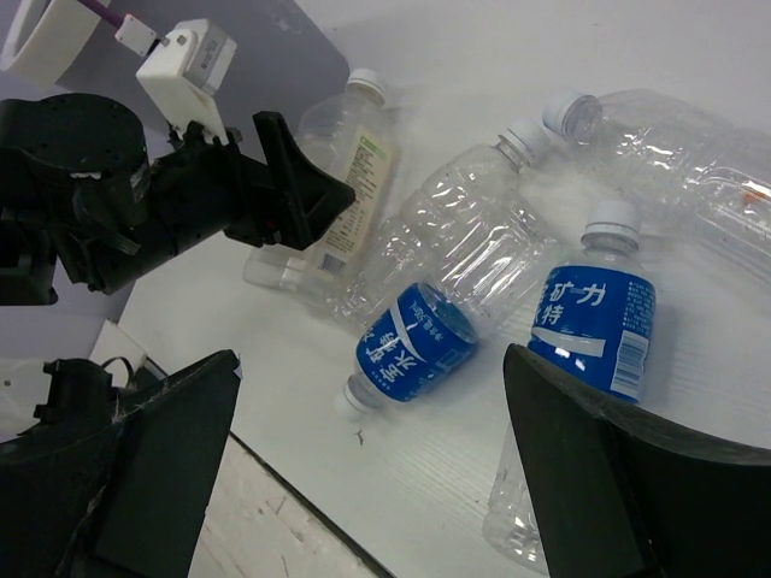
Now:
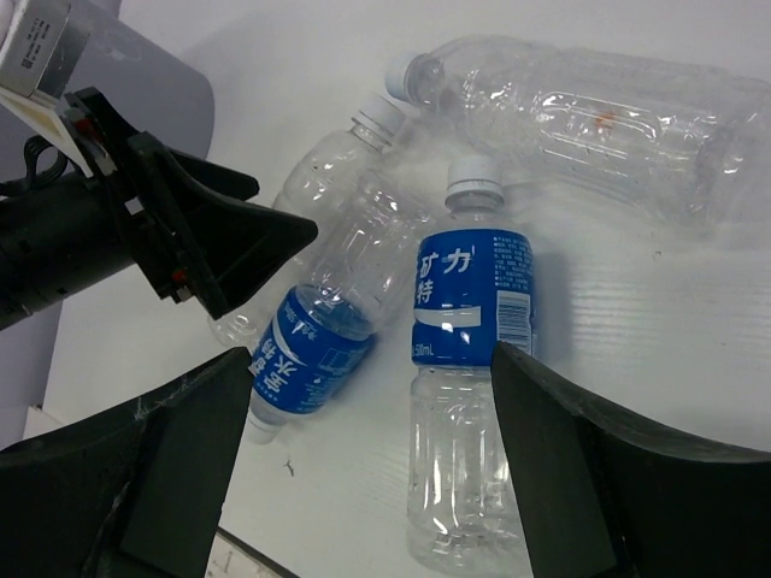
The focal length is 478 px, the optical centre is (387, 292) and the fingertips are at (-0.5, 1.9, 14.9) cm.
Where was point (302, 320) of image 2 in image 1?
[431, 321]
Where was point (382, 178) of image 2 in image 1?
[521, 201]
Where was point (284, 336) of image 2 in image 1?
[408, 332]
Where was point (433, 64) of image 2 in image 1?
[599, 108]
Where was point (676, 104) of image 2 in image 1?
out of view
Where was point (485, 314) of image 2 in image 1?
[608, 348]
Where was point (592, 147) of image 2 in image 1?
[752, 226]
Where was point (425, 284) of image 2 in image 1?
[554, 308]
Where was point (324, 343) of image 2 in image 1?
[448, 344]
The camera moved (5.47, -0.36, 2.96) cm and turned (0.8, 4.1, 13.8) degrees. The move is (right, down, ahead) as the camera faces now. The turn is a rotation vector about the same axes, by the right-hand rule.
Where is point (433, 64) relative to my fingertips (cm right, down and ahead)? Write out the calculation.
In image 1: (599, 108)
Lens distortion: small
Corrected for the turn = (599, 108) rotated by (-0.8, -4.1, -13.8) degrees = (511, 80)
Shift in x = 511 − 433 = 78 px
Pixels from centre = 511 − 387 = 124 px
Depth = (focal length × move right − pixels from centre × move ahead) ÷ shift = (478 × 5.47 − 124 × 2.96) ÷ 78 = (2614.66 − 367.04) ÷ 78 = 2247.62 ÷ 78 = 28.8 cm
Right of the camera = (x − centre x) × depth ÷ focal length = (433 − 387) × 28.8 ÷ 478 = 2.8 cm
Down from the camera = (y − centre y) × depth ÷ focal length = (64 − 292) × 28.8 ÷ 478 = -13.7 cm
From the fingertips = (right, down, depth) − fingertips = (2.8, -13.7, 28.8) − (-0.5, 1.9, 14.9) = (3.3, -15.6, 13.9) cm
Between the fingers? no
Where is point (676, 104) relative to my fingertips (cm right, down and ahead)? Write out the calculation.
In image 1: out of view, so can't triangulate
Estimated depth ≈ 19.0 cm
Right of the camera ≈ 11.6 cm
Down from the camera ≈ -7.6 cm
From the fingertips = (right, down, depth) − fingertips = (11.6, -7.6, 19.0) − (-0.5, 1.9, 14.9) = (12.1, -9.5, 4.1) cm
Between the fingers? no
